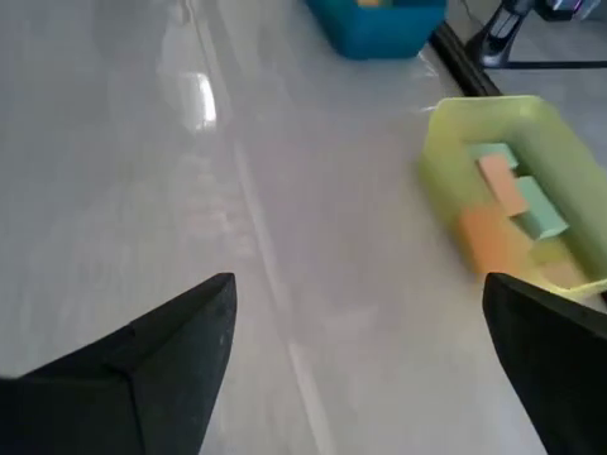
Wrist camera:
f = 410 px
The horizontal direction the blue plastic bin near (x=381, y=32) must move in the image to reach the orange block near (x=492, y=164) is right.
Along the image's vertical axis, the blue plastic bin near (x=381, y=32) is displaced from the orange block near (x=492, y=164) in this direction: up.
